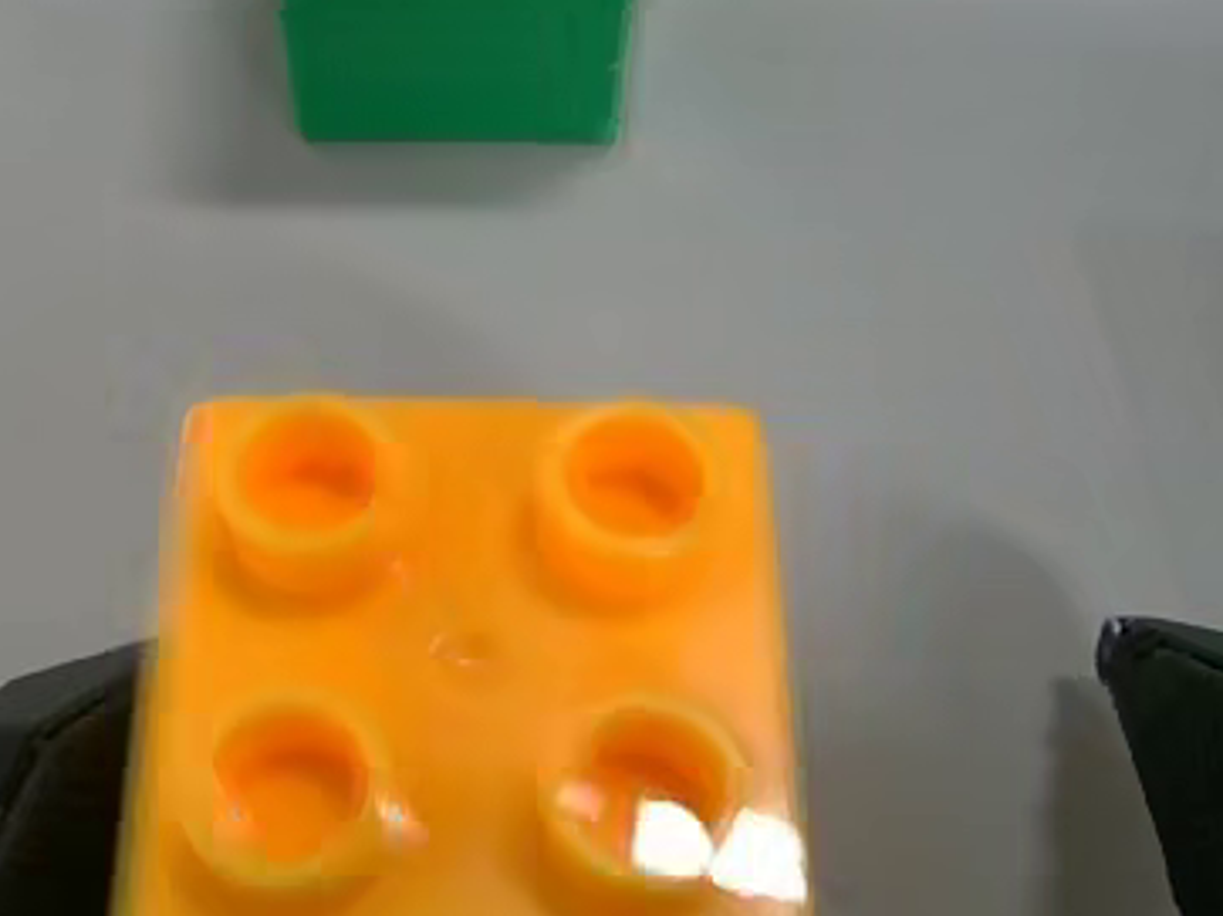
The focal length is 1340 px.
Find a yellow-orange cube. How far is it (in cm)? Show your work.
Location: (467, 708)
Opposite edges: (138, 736), (790, 743)
Apparent size = sqrt((790 - 138)**2 + (743 - 736)**2) = 652 px
Physical size ~ 3.6 cm
Distance = focal length * physical size / apparent size = 1340 * 3.6 / 652 = 7.4 cm
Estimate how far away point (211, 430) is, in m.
0.08
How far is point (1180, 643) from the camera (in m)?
0.09
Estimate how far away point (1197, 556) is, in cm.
11.6
